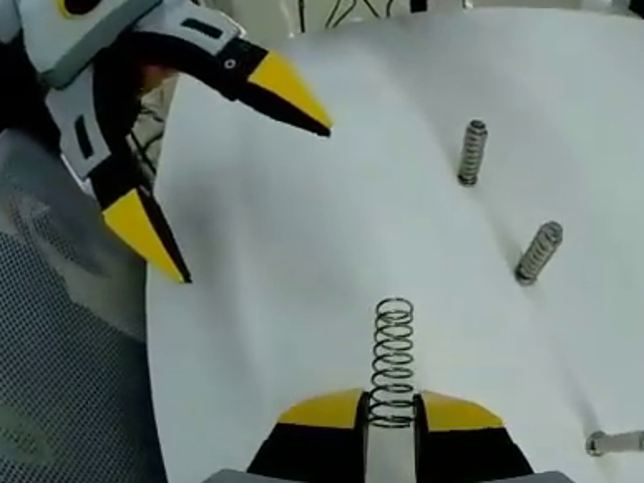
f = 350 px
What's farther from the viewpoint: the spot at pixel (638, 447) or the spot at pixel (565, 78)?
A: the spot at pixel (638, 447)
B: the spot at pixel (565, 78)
B
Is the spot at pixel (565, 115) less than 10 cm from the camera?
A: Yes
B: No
B
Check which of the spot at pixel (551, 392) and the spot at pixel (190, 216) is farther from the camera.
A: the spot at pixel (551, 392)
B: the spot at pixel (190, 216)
B
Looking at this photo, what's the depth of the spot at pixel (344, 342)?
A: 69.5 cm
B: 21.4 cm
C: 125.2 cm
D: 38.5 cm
B
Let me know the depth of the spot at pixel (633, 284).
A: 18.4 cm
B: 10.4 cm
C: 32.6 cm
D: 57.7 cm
A
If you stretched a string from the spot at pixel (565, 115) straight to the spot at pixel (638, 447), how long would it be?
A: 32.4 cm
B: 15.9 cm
A
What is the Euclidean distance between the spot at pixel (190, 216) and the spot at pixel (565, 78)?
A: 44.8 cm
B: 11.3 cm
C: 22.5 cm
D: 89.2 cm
A
